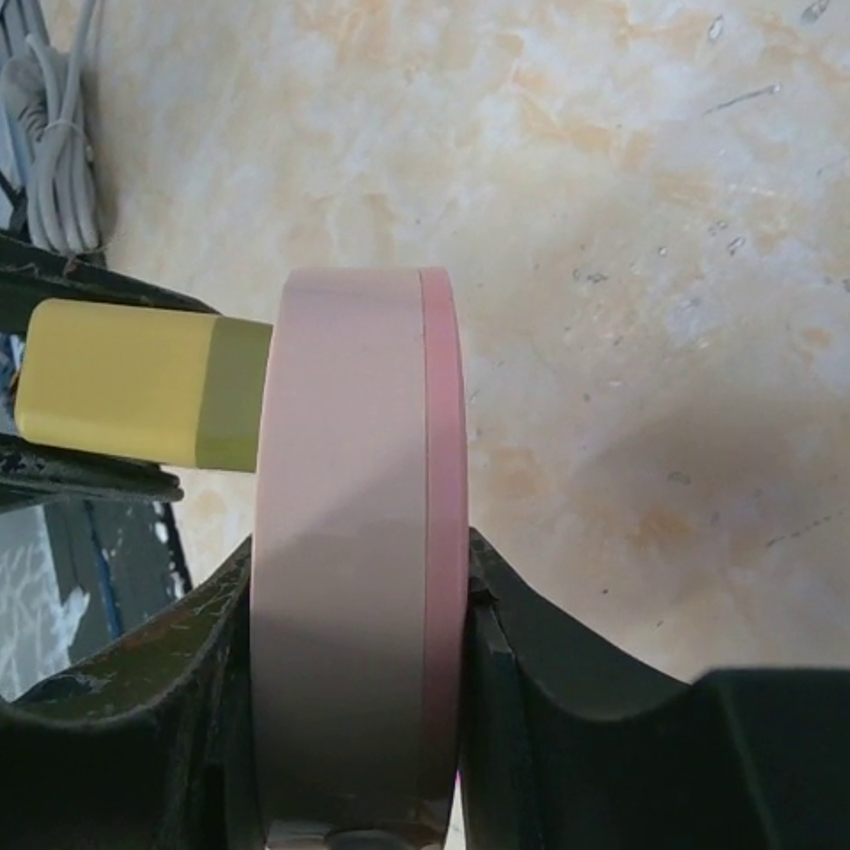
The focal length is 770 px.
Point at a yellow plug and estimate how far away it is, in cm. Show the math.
Pixel: (142, 379)
Edge pixels: (132, 458), (149, 310)
Size in pixels = √((149 − 132)² + (458 − 310)²) = 149 px
Real size ≈ 2.5 cm
Distance from the camera = focal length × real size / size in pixels = 770 × 2.5 / 149 = 12.9 cm
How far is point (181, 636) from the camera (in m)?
0.086
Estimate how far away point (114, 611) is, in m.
0.393
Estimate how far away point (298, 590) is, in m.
0.096
